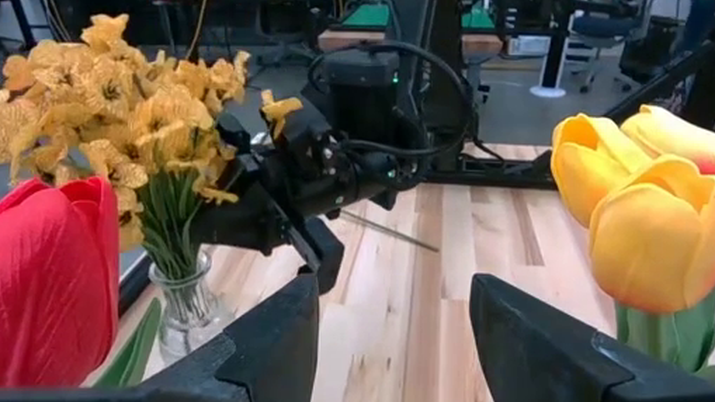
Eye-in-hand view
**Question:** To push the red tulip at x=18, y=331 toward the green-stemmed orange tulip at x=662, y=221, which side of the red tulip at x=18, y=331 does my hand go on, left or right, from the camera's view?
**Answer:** left

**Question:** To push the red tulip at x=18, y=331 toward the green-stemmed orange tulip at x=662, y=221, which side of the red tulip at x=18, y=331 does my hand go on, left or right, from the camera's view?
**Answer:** left

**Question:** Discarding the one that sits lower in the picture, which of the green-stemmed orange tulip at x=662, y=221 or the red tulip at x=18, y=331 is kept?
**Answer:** the green-stemmed orange tulip

